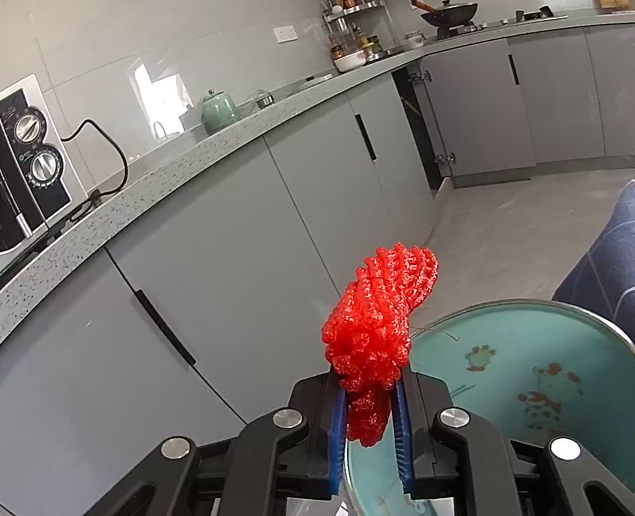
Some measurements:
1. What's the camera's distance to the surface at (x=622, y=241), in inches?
9.2 in
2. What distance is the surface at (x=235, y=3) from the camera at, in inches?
52.8 in
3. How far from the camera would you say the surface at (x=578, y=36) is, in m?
1.060 m
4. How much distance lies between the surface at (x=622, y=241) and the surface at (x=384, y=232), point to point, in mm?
875 mm
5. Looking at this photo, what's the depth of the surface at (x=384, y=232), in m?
1.106 m
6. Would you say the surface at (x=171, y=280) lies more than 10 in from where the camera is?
Yes
